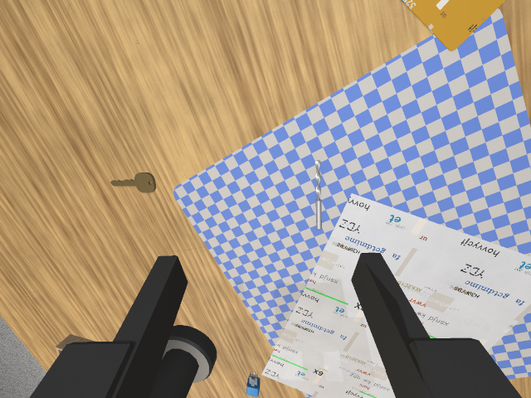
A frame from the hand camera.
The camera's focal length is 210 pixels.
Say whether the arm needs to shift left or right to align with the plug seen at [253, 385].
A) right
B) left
B

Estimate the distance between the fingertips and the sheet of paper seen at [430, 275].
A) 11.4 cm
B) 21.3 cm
B

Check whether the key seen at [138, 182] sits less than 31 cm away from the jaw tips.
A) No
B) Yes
B

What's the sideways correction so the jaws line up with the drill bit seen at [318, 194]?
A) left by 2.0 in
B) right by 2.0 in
B

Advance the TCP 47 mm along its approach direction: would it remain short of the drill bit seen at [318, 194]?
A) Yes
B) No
A

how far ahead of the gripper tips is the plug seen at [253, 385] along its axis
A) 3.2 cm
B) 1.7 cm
A

